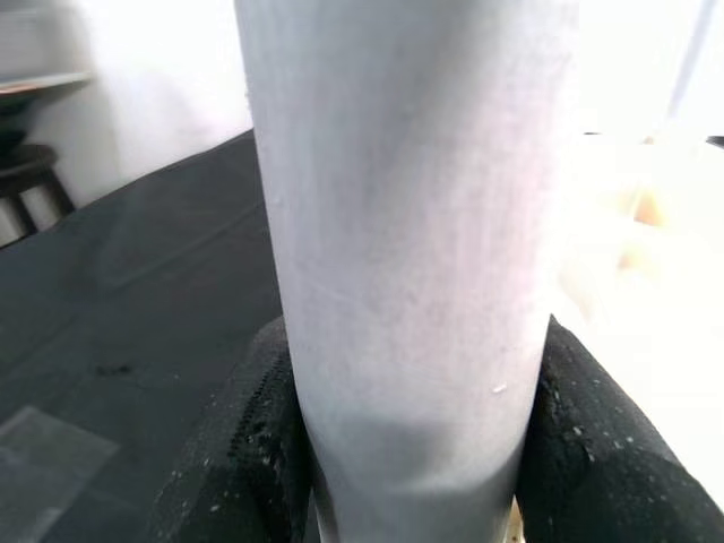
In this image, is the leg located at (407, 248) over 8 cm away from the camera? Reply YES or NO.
NO

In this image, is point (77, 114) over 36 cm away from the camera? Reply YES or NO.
YES

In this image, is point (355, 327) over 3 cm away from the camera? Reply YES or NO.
YES

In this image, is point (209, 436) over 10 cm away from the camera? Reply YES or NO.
NO

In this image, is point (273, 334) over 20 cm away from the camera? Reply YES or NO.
NO

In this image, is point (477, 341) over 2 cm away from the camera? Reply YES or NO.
YES

